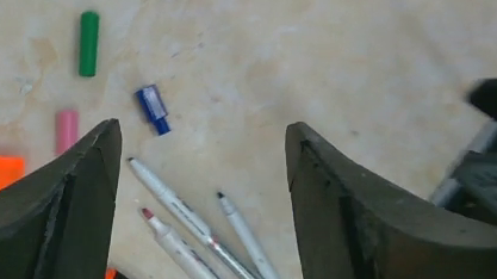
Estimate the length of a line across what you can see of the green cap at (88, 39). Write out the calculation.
Real size ≈ 4.3 cm
Edges: (87, 77), (89, 11)
Size in the image = sqrt((89 - 87)^2 + (77 - 11)^2) = 66 px
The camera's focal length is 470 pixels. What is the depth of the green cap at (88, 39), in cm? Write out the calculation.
Distance = focal length * real size / size in the image = 470 * 4.3 / 66 = 30.6 cm
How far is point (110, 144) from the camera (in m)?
0.130
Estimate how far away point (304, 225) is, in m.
0.120
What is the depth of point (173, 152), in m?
0.317
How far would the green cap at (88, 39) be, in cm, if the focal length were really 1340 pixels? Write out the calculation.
Distance = focal length * real size / size in the image = 1340 * 4.3 / 66 = 87.3 cm
